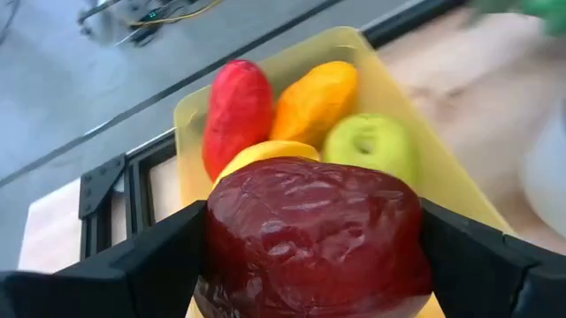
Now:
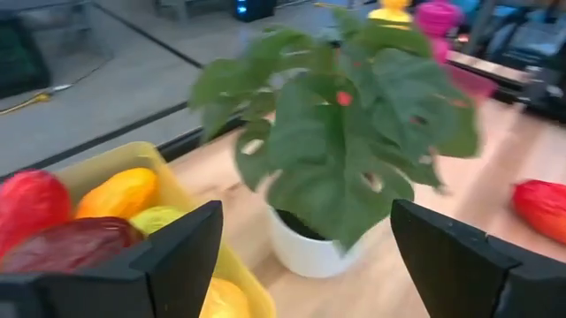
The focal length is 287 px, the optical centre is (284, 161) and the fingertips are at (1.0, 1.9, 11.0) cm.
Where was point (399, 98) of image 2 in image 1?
out of view
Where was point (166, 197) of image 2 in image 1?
[369, 98]
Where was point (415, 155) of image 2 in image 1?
out of view
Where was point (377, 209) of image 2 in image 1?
out of view
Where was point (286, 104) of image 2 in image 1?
out of view
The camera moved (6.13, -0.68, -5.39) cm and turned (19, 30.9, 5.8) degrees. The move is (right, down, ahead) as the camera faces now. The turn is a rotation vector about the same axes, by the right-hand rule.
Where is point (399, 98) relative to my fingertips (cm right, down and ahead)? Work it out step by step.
In image 1: out of view, so can't triangulate
Depth ≈ 14.0 cm
Right of the camera = (x − centre x) × depth / focal length = (399 − 284) × 14.0 / 287 = 5.6 cm
Down from the camera = (y − centre y) × depth / focal length = (98 − 161) × 14.0 / 287 = -3.1 cm
Offset = (right, down, depth) − fingertips = (5.6, -3.1, 14.0) − (1.0, 1.9, 11.0) = (4.6, -5.0, 3.0) cm
If I closed now, would that point be between the fingertips? no
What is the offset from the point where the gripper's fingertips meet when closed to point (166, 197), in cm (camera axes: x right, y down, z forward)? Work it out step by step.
In image 1: (369, 98)
Lens distortion: small
Without the rotation = (369, 98) rotated by (-19, -30.9, -5.8) degrees = (207, 197)
Disparity in x = 207 − 166 = 41 px
Pixels from centre = 207 − 284 = -77 px
Depth = (focal length × move right − pixels from centre × move ahead) / disparity = (287 × 6.13 − (-77) × (-5.39)) / 41 = (1759.31 − 415.03) / 41 = 1344.28 / 41 = 32.8 cm
Right of the camera = (x − centre x) × depth / focal length = (166 − 284) × 32.8 / 287 = -13.5 cm
Down from the camera = (y − centre y) × depth / focal length = (197 − 161) × 32.8 / 287 = 4.1 cm
Offset = (right, down, depth) − fingertips = (-13.5, 4.1, 32.8) − (1.0, 1.9, 11.0) = (-14.5, 2.2, 21.8) cm
If I closed now, would that point be between the fingertips? no
